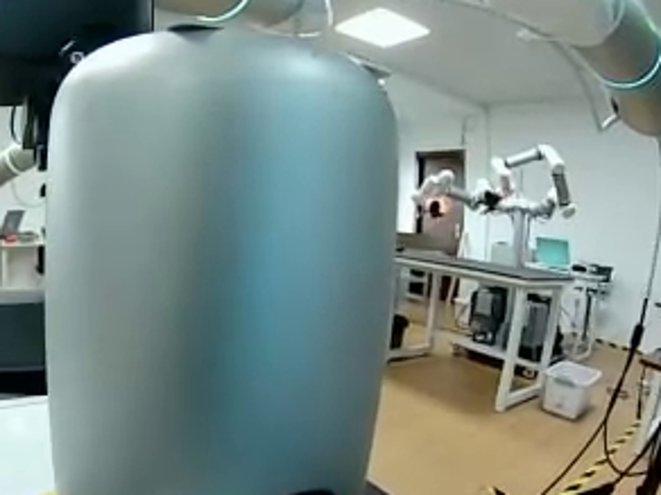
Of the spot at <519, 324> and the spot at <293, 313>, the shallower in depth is the spot at <293, 313>.
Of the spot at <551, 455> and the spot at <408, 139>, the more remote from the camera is the spot at <408, 139>.
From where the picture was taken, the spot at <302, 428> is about 0.06 m away.
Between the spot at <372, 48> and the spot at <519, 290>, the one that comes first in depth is the spot at <519, 290>.
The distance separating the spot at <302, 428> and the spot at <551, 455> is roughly 2.38 m.
